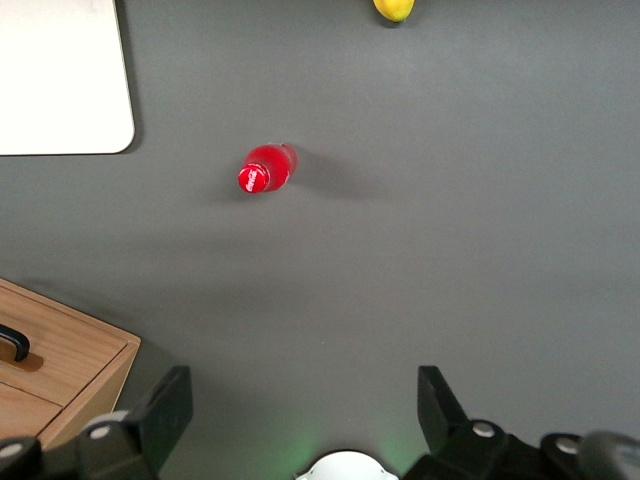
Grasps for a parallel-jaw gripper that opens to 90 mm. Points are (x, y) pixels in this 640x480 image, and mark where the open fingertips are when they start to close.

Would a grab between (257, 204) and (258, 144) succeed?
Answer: Yes

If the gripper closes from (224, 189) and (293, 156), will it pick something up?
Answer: Yes

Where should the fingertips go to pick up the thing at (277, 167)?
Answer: [[238, 155], [282, 191]]

